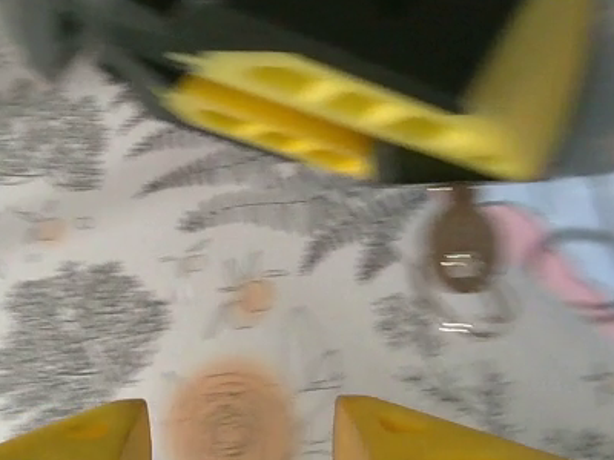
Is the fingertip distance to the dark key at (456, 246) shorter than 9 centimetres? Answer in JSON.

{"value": false}

